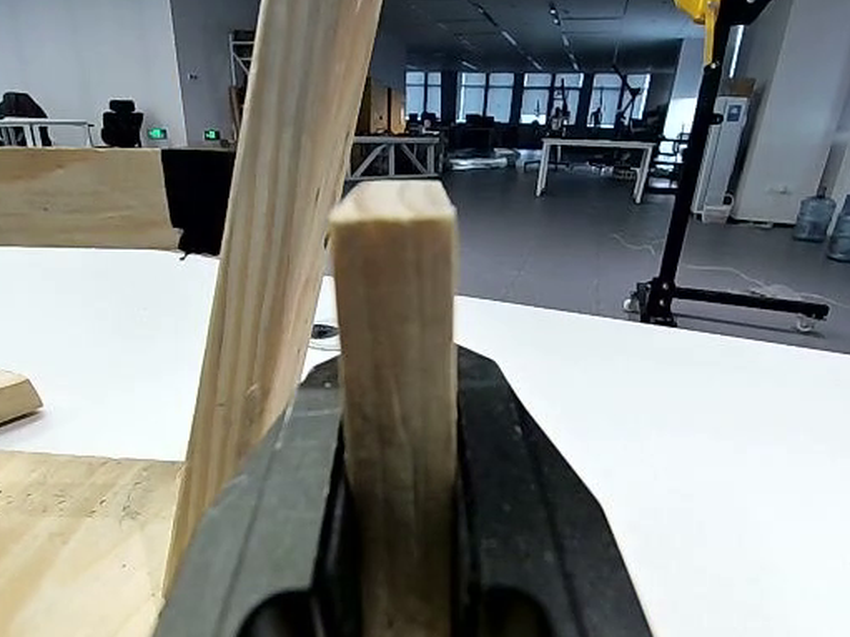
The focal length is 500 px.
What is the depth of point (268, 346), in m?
0.103
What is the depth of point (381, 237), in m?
0.057
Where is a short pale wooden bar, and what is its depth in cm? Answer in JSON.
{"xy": [395, 409], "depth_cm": 6.1}
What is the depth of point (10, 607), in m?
0.144
